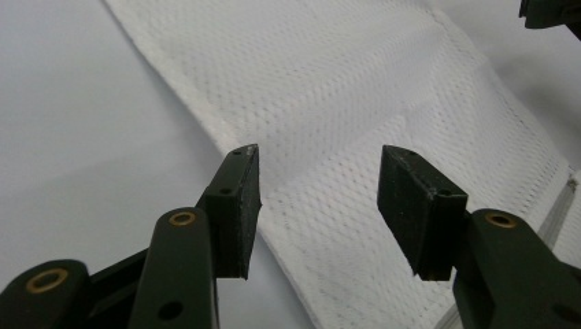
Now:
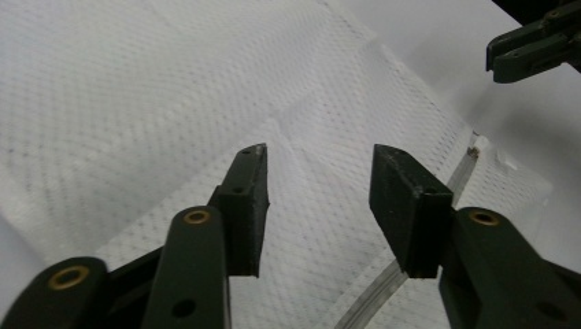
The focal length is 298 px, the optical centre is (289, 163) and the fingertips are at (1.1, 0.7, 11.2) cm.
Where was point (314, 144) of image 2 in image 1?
[431, 146]
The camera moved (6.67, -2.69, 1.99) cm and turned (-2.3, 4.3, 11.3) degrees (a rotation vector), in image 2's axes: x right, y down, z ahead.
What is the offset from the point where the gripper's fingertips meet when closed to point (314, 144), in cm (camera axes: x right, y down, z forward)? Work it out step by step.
Same point in image 1: (431, 146)
Lens distortion: small
Without the rotation = (431, 146) rotated by (2.3, -4.3, -11.3) degrees = (398, 110)
Shift in x = 398 − 314 = 84 px
Pixels from centre = 398 − 289 = 109 px
Depth = (focal length × move right − pixels from centre × move ahead) ÷ shift = (298 × 6.67 − 109 × 1.99) ÷ 84 = (1987.66 − 216.91) ÷ 84 = 1770.75 ÷ 84 = 21.1 cm
Right of the camera = (x − centre x) × depth ÷ focal length = (314 − 289) × 21.1 ÷ 298 = 1.8 cm
Down from the camera = (y − centre y) × depth ÷ focal length = (144 − 163) × 21.1 ÷ 298 = -1.3 cm
From the fingertips = (right, down, depth) − fingertips = (1.8, -1.3, 21.1) − (1.1, 0.7, 11.2) = (0.7, -2.0, 9.9) cm
Between the fingers? no
